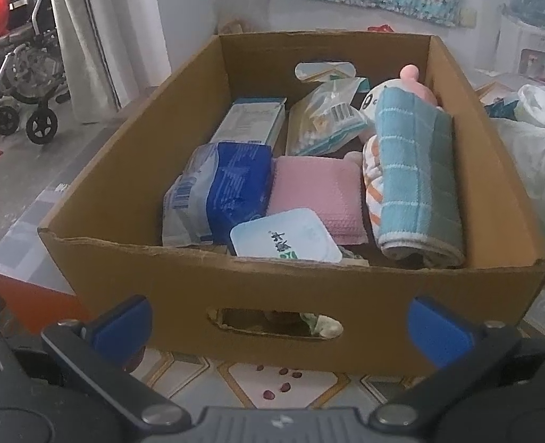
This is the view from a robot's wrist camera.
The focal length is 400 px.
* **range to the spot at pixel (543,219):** 29.4 cm
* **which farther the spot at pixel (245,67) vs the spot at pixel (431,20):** the spot at pixel (431,20)
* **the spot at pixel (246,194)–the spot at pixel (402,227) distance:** 15.8 cm
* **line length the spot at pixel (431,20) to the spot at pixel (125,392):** 204.3 cm
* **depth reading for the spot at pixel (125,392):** 6.9 cm
